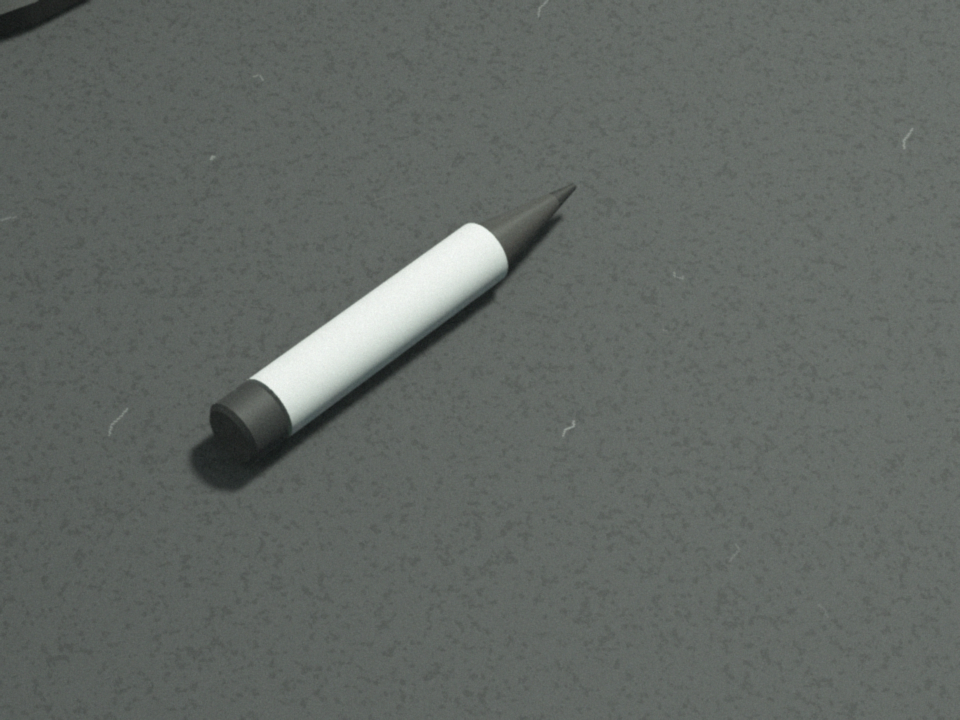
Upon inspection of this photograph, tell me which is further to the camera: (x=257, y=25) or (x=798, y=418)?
(x=257, y=25)

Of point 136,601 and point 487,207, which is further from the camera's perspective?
point 487,207

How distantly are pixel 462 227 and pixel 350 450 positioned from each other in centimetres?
5.5

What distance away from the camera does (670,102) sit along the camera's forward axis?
0.490m

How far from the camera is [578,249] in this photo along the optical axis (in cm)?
45.9

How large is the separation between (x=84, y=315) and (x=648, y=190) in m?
0.124

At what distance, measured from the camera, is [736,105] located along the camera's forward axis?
0.491m

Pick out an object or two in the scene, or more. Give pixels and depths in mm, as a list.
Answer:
- marker (375, 330): 423 mm

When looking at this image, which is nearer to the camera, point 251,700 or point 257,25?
point 251,700

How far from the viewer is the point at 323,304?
0.443m

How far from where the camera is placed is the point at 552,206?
45.4cm

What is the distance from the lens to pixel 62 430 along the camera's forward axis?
417mm

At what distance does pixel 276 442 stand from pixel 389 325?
0.033m

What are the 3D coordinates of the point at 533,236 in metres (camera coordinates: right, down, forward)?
(0.011, -0.026, 0.451)

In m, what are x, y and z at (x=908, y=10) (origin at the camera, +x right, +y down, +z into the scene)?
(0.102, -0.083, 0.517)

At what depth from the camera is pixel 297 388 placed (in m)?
0.412

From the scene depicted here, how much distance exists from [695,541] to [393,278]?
7.9 cm

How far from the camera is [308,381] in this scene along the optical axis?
16.29 inches
